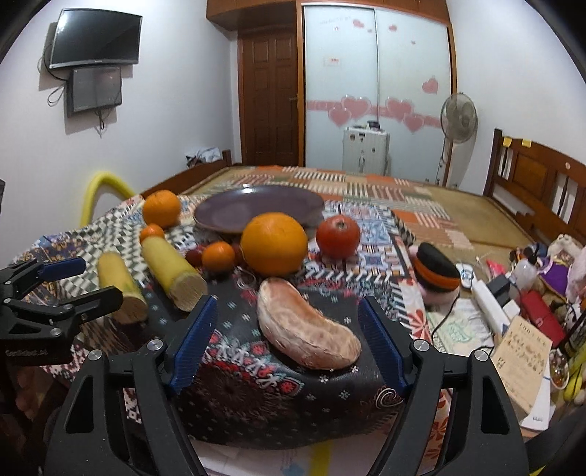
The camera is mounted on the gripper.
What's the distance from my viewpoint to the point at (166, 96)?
140.1 centimetres.

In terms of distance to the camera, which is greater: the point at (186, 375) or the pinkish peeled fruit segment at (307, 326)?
The pinkish peeled fruit segment at (307, 326).

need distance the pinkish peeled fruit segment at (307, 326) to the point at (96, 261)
30.4 centimetres.

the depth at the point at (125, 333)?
15.4 centimetres.

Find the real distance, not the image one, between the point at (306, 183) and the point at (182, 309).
102.5 centimetres.

